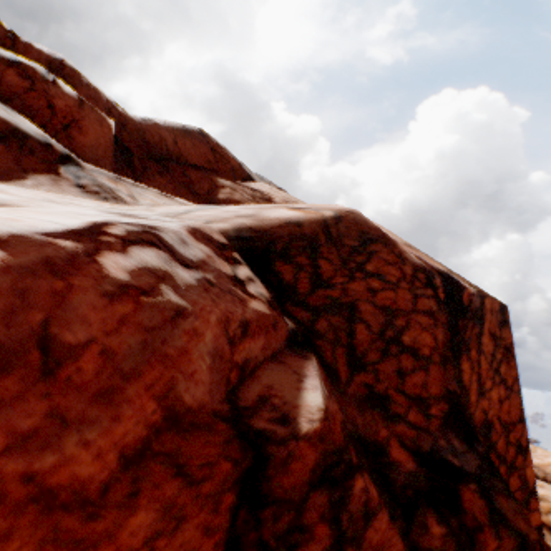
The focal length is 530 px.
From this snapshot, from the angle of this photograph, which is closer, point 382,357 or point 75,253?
point 75,253

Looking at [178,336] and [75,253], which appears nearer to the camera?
[75,253]

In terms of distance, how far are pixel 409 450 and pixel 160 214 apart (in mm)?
5368

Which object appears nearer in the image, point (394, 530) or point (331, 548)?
point (331, 548)

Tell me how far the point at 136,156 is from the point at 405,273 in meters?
15.1

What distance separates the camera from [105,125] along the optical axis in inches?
692

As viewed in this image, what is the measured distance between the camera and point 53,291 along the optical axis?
143 inches

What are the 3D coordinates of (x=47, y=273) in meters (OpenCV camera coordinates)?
(-1.62, -0.02, 3.66)

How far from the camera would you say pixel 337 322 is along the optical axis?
7238 millimetres

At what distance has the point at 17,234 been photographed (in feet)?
13.6

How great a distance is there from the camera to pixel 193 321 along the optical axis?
4.94 metres

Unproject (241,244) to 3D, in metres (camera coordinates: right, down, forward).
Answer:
(-0.51, -0.45, 7.72)

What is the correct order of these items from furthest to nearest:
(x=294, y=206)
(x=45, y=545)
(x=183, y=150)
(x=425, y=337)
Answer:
(x=183, y=150)
(x=294, y=206)
(x=425, y=337)
(x=45, y=545)

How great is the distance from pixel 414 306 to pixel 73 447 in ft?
18.5

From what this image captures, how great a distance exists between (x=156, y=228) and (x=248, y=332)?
1.71 meters

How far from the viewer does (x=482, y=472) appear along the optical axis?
690 cm

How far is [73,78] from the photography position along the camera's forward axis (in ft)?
65.1

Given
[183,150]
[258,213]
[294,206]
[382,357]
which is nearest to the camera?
[382,357]

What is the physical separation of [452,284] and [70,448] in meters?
7.25

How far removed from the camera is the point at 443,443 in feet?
22.3

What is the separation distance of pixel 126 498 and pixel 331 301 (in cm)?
417

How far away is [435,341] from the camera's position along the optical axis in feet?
25.9

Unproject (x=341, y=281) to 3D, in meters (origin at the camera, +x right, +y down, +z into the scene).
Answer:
(0.94, 0.09, 7.82)
